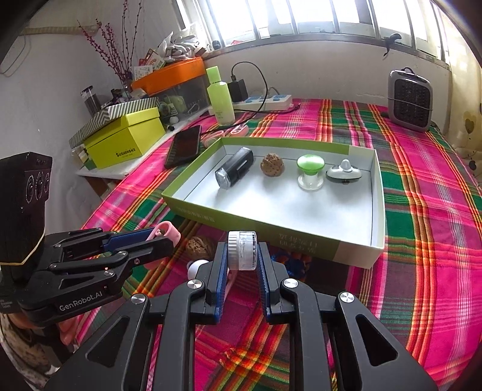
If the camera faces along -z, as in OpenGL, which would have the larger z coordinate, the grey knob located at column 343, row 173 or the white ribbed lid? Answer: The white ribbed lid.
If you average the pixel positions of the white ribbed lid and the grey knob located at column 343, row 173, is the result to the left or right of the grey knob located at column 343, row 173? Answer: Left.
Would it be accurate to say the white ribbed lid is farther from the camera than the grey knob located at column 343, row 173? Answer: No.
